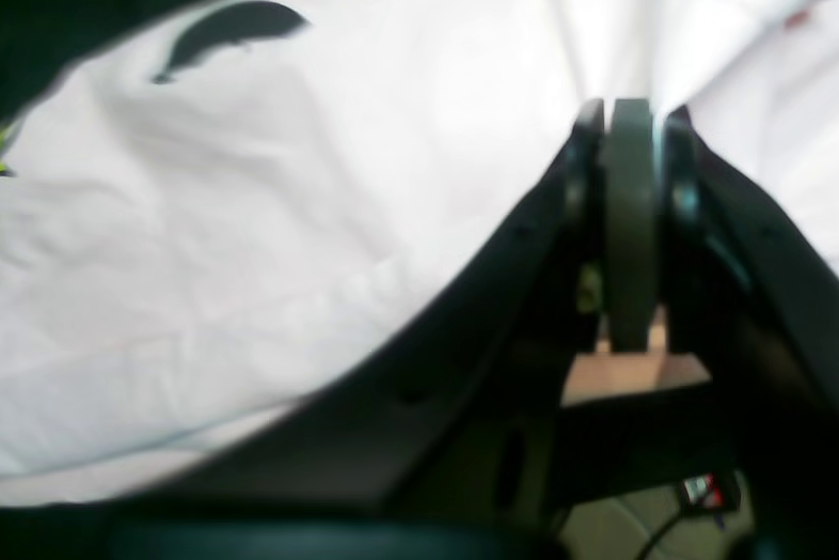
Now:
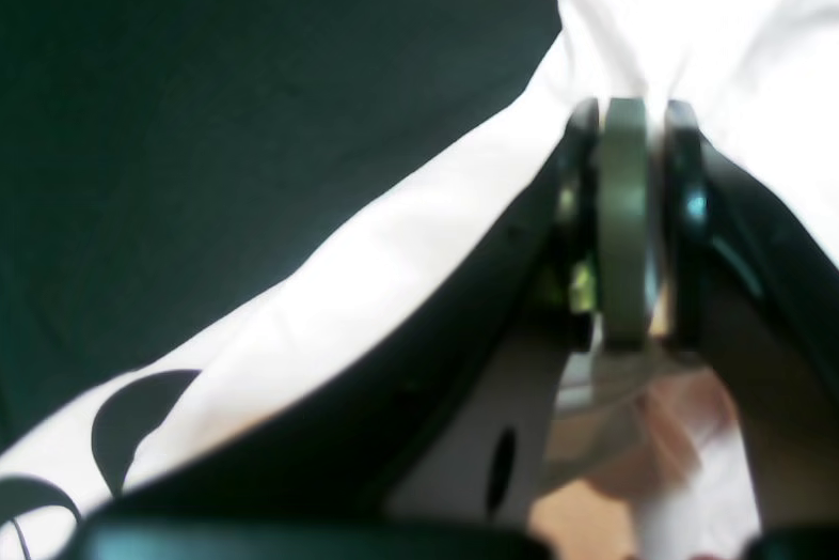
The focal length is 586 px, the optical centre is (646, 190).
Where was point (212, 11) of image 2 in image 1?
out of view
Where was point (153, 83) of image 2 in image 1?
out of view
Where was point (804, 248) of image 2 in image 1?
on the gripper
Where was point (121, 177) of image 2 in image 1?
out of view
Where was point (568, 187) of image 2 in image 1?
on the gripper
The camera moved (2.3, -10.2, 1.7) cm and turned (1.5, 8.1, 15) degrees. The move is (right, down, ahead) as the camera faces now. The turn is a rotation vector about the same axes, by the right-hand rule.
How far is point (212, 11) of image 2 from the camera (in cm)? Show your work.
Same point in image 1: out of view, so can't triangulate
Depth ≈ 16.3 cm
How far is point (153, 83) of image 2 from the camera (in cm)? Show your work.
Same point in image 1: out of view, so can't triangulate
Depth ≈ 16.5 cm
